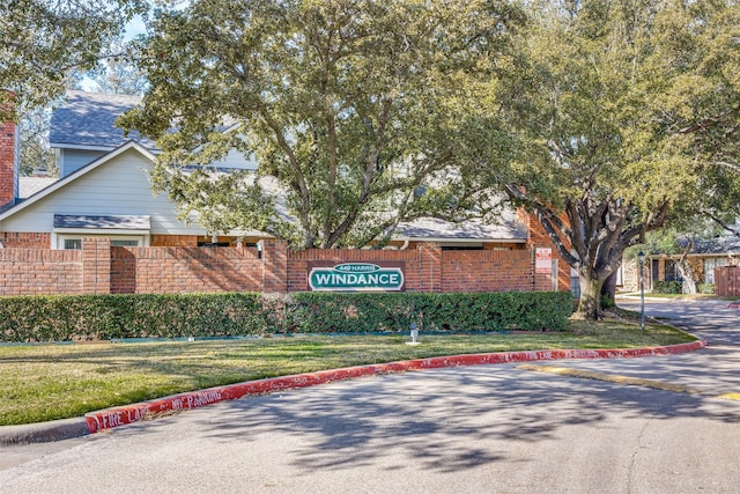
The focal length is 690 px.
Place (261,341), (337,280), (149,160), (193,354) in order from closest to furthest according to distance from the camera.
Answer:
(193,354), (261,341), (337,280), (149,160)

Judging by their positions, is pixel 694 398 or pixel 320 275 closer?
pixel 694 398

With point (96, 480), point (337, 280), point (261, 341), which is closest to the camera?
point (96, 480)

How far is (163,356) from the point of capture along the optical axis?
38.7ft

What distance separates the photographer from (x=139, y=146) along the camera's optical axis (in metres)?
21.5

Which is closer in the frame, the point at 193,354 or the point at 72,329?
the point at 193,354

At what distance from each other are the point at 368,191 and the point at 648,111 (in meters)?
7.63

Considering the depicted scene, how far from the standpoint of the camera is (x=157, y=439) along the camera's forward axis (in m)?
6.88

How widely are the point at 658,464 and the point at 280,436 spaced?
3.52 meters

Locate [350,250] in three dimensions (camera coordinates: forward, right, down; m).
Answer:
(17.70, -0.49, 0.09)

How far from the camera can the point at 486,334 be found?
17156mm

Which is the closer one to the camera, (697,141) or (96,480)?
(96,480)

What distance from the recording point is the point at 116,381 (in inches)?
357

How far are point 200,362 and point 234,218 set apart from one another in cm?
803

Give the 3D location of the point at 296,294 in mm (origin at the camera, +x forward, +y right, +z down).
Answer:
(16594, -1770, 1143)

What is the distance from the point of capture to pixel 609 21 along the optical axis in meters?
20.5

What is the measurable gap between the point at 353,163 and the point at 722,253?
3581 cm

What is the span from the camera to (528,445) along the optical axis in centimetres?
646

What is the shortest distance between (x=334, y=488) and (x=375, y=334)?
11519mm

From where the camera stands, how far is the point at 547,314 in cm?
1861

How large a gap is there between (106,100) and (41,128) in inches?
918

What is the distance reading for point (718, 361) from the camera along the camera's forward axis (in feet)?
46.6

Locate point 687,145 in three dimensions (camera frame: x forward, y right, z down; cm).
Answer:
(1722, 794, -255)
